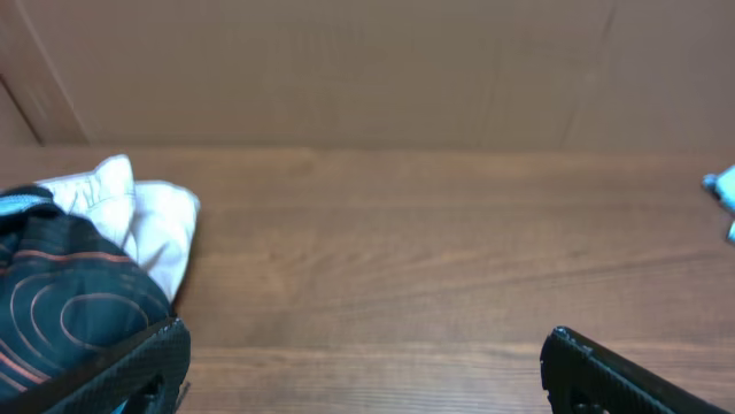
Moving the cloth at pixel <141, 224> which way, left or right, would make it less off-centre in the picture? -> Right.
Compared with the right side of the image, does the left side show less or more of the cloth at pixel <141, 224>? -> More.
